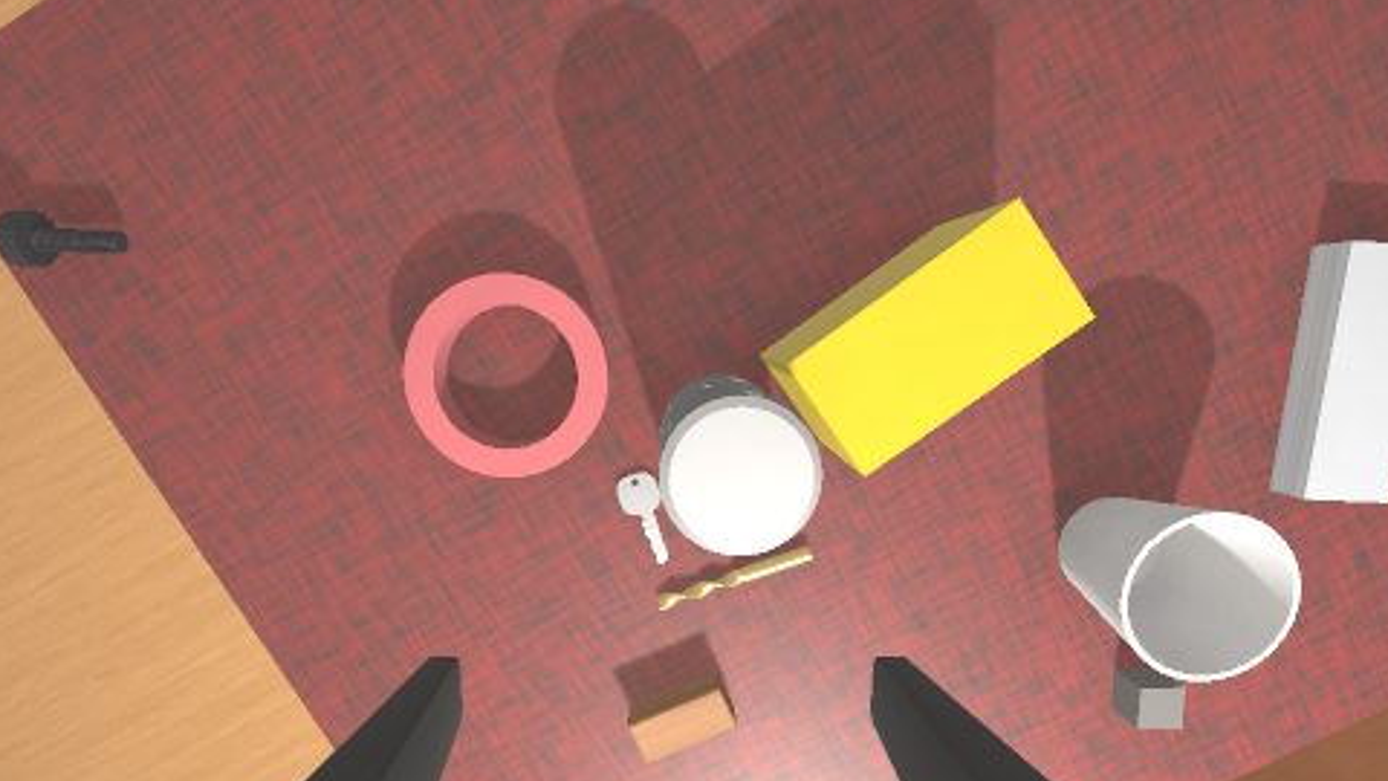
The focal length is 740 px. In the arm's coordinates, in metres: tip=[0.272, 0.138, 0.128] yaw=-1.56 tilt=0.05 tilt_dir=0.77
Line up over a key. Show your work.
Key: at (643, 504)
Going straight down, the gripper lands at: (667, 499)
Error right in the picture ≈ -0.013 m
Error up in the picture ≈ -0.032 m
Picture right, in the arm's axes = (cos(yaw), sin(yaw)) = (cos(-1.56), sin(-1.56)) = (0.011, -1.000)
Picture up, in the arm's axes = (-sin(yaw), cos(yaw)) = (1.000, 0.011)
Move = error right × picture right + error up × picture up = -0.013 × (0.011, -1.000) + (-0.032) × (1.000, 0.011) = (-0.032, 0.013) m
Goal = tip + move = (0.272, 0.138) + (-0.032, 0.013) = (0.240, 0.151) m
Distance to move = √((-0.032)² + 0.013²) = 0.035 m
Lined up before moving (within 0.02 m)? 0.035 ≥ 0.02, so no
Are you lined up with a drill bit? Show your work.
Drill bit: at (738, 577)
Going straight down, the gripper lands at: (667, 499)
Error right in the picture ≈ 0.041 m
Error up in the picture ≈ -0.073 m
Picture right, in the arm's axes = (cos(yaw), sin(yaw)) = (cos(-1.56), sin(-1.56)) = (0.011, -1.000)
Picture up, in the arm's axes = (-sin(yaw), cos(yaw)) = (1.000, 0.011)
Move = error right × picture right + error up × picture up = 0.041 × (0.011, -1.000) + (-0.073) × (1.000, 0.011) = (-0.073, -0.042) m
Goal = tip + move = (0.272, 0.138) + (-0.073, -0.042) = (0.199, 0.096) m
Distance to move = √((-0.073)² + (-0.042)²) = 0.084 m
Lined up (within 0.02 m)? 0.084 ≥ 0.02, so no
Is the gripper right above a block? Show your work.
Block: at (926, 334)
Going straight down, the gripper lands at: (667, 499)
Error right in the picture ≈ 0.109 m
Error up in the picture ≈ 0.066 m
Picture right, in the arm's axes = (cos(yaw), sin(yaw)) = (cos(-1.56), sin(-1.56)) = (0.011, -1.000)
Picture up, in the arm's axes = (-sin(yaw), cos(yaw)) = (1.000, 0.011)
Move = error right × picture right + error up × picture up = 0.109 × (0.011, -1.000) + 0.066 × (1.000, 0.011) = (0.067, -0.108) m
Goal = tip + move = (0.272, 0.138) + (0.067, -0.108) = (0.339, 0.030) m
Distance to move = √(0.067² + (-0.108)²) = 0.127 m
Lined up (within 0.02 m)? 0.127 ≥ 0.02, so no
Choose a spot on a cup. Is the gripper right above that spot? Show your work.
Cup: at (1184, 585)
Going straight down, the gripper lands at: (667, 499)
Error right in the picture ≈ 0.279 m
Error up in the picture ≈ -0.069 m
Picture right, in the arm's axes = (cos(yaw), sin(yaw)) = (cos(-1.56), sin(-1.56)) = (0.011, -1.000)
Picture up, in the arm's axes = (-sin(yaw), cos(yaw)) = (1.000, 0.011)
Move = error right × picture right + error up × picture up = 0.279 × (0.011, -1.000) + (-0.069) × (1.000, 0.011) = (-0.066, -0.280) m
Goal = tip + move = (0.272, 0.138) + (-0.066, -0.280) = (0.206, -0.142) m
Distance to move = √((-0.066)² + (-0.280)²) = 0.288 m
Lined up (within 0.02 m)? 0.288 ≥ 0.02, so no
